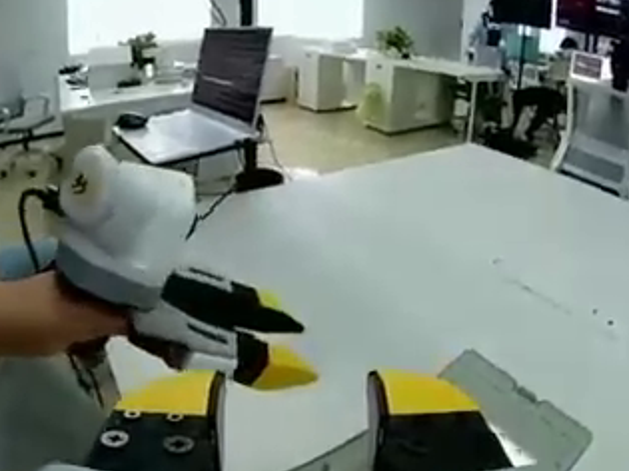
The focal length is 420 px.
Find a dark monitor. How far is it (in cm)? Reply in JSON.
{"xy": [234, 52], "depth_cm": 100.7}
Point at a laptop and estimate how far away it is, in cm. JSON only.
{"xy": [220, 118], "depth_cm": 105.8}
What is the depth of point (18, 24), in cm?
373.0
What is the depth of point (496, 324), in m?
0.502
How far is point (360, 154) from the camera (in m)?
3.619
